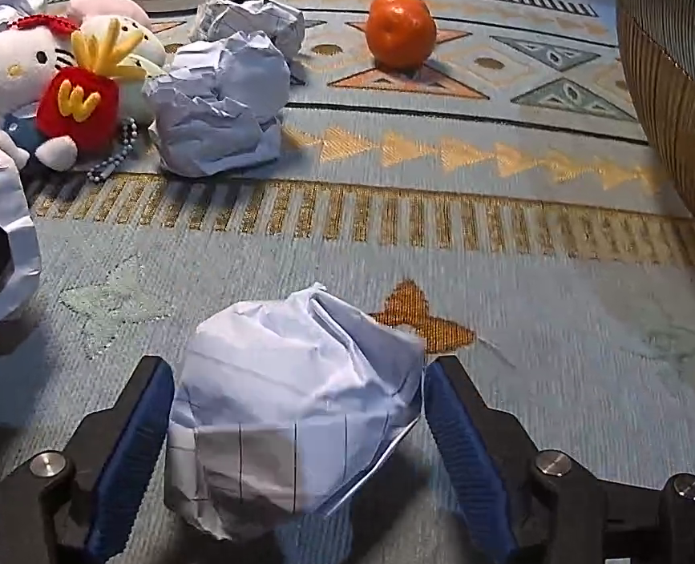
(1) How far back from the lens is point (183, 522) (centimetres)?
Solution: Point (183, 522) is at a depth of 12.0 centimetres.
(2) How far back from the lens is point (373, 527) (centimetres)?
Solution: Point (373, 527) is at a depth of 12.3 centimetres.
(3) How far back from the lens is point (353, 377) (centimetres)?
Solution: Point (353, 377) is at a depth of 11.7 centimetres.
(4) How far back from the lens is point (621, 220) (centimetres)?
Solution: Point (621, 220) is at a depth of 19.7 centimetres.
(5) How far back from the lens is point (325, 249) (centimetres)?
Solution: Point (325, 249) is at a depth of 18.0 centimetres.
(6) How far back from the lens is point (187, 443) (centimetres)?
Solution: Point (187, 443) is at a depth of 11.0 centimetres.
